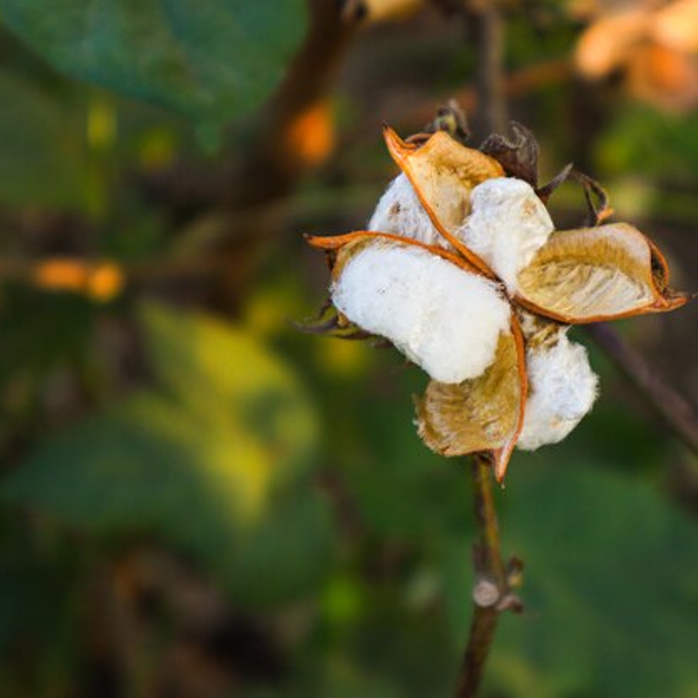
Ignore everything else; how wide is the green leaf near (198, 461) in millimetres? Just the number. 83
the green leaf near (198, 461) or the cotton plant near (489, 292) nearer to camera cotton plant
